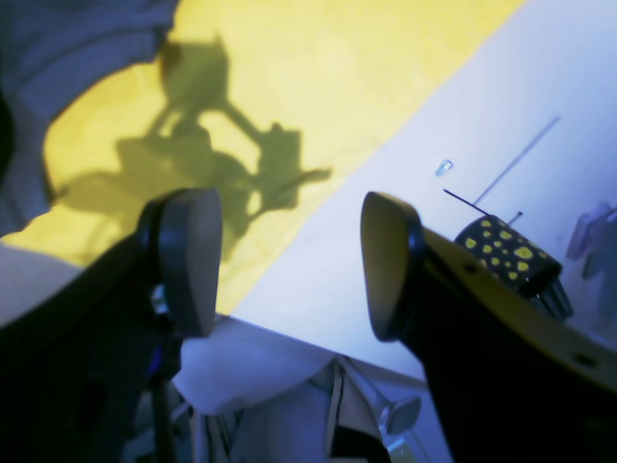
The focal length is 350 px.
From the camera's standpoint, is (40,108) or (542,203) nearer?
(40,108)

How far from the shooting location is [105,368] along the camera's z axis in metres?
0.068

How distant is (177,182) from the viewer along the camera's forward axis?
0.827 ft

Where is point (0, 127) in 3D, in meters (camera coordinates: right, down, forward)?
(-0.167, -0.057, 0.180)

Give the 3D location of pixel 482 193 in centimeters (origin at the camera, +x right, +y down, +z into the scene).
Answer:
(21.4, -4.7, 44.9)

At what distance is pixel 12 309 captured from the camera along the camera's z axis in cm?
26.1

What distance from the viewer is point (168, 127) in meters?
0.223

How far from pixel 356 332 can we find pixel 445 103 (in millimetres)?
371

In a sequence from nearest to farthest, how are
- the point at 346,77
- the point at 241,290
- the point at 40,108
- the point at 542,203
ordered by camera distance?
the point at 40,108 → the point at 346,77 → the point at 241,290 → the point at 542,203

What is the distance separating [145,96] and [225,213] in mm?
111

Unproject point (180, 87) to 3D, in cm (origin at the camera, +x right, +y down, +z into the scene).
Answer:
(-7.8, -8.8, 21.1)

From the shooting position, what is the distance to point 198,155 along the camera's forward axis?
0.806 feet

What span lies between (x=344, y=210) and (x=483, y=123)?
0.532 ft

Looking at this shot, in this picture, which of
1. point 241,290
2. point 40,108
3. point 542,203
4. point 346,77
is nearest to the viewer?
point 40,108

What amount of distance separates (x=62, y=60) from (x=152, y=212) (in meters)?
0.149

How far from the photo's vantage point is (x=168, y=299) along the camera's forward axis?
8.8 cm

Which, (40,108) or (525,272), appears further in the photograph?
(525,272)

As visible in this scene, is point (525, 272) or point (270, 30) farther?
point (525, 272)

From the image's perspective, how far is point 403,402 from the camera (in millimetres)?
765

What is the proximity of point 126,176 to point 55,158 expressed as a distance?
0.137 ft

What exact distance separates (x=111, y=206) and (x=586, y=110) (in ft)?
1.665

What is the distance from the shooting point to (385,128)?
0.308 m

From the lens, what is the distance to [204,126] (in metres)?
0.233
